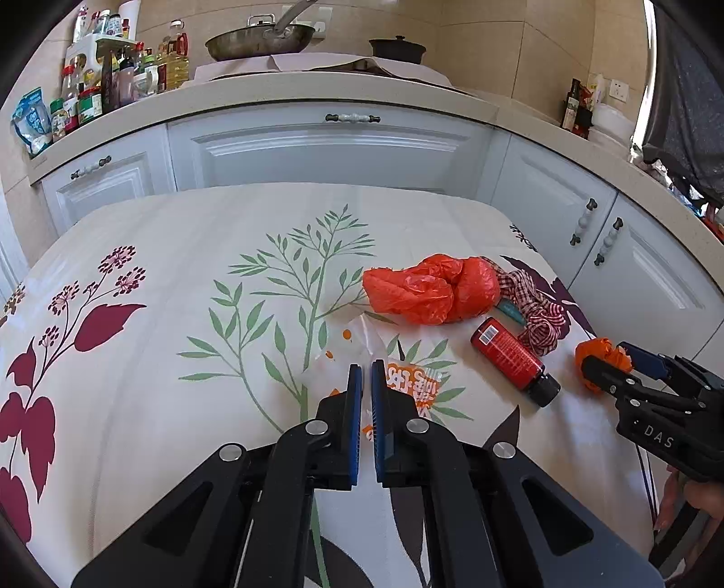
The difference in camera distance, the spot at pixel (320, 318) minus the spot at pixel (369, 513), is eighty-six millimetres.
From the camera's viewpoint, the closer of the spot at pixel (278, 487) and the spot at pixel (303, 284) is the spot at pixel (278, 487).
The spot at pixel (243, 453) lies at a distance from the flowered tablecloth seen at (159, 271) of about two hundred twenty-nine millimetres.
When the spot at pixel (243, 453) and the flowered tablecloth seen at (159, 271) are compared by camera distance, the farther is the flowered tablecloth seen at (159, 271).
